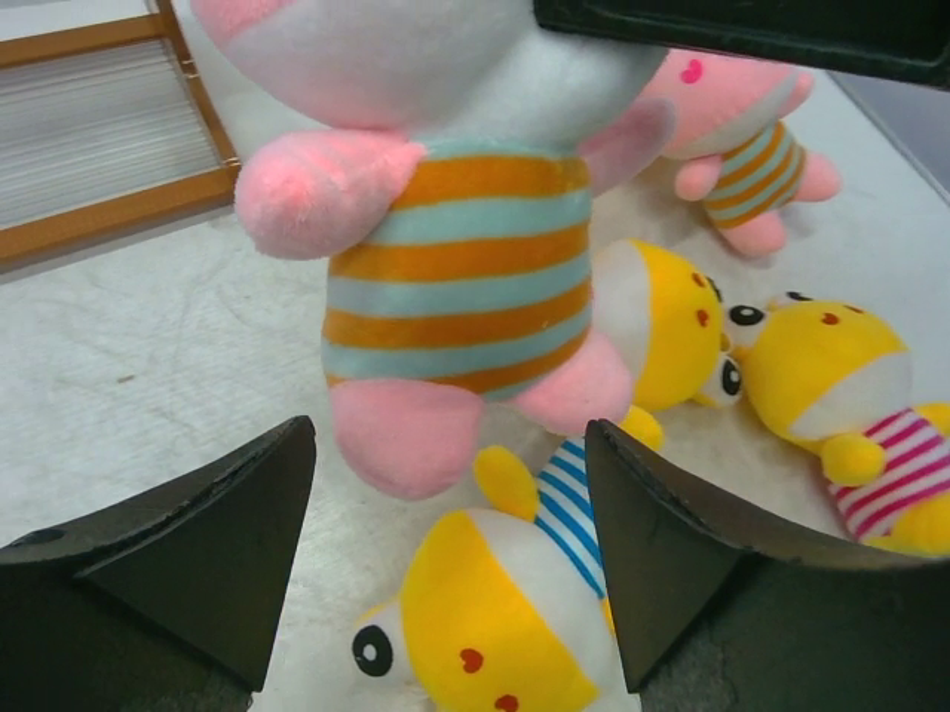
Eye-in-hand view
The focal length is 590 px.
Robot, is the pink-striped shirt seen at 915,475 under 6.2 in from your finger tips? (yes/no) No.
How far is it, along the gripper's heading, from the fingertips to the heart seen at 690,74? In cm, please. 31.0 cm along the approach axis.
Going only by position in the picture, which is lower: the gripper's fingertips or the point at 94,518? In the picture, the point at 94,518 appears lower than the gripper's fingertips.
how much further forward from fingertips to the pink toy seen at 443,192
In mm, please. I'd say 38 mm.
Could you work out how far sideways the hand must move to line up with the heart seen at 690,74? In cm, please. For the heart seen at 690,74: 14.5 cm right.
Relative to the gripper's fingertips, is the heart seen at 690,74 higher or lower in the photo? In the photo, the heart seen at 690,74 appears higher than the gripper's fingertips.
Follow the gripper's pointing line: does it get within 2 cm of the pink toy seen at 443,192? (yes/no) No.
